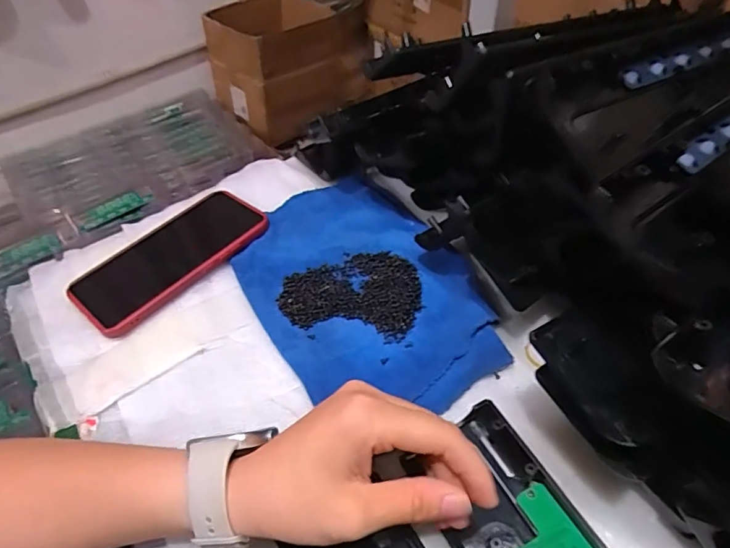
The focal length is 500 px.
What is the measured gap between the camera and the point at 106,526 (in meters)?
0.258

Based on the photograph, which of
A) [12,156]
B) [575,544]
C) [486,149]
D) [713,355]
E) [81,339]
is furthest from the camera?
[12,156]

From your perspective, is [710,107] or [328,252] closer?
[710,107]

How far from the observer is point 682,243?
0.219m

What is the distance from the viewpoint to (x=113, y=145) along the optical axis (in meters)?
1.510

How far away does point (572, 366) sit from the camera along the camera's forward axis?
247 mm

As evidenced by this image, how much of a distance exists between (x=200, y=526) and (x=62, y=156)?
158.2 centimetres

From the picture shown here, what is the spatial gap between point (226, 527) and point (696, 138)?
1.024ft

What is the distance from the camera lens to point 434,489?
239 mm

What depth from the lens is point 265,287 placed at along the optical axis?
16.04 inches

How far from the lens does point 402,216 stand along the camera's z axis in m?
0.452

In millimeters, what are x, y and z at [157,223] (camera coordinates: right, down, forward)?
(-191, -46, 457)

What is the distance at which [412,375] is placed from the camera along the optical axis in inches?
13.58

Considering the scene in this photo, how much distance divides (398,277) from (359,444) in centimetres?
19.3

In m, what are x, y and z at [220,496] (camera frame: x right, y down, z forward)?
(-0.069, 0.106, 0.237)

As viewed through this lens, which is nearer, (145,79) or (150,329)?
(150,329)

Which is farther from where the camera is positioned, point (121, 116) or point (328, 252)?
point (121, 116)

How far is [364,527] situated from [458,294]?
7.85 inches

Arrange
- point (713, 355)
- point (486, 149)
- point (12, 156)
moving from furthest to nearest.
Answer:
point (12, 156) → point (486, 149) → point (713, 355)

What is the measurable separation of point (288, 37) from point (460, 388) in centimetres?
138.5

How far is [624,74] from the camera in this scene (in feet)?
0.930

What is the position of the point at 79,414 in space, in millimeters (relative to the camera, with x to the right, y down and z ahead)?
(-199, 98, 346)

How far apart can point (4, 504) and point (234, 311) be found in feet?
0.606
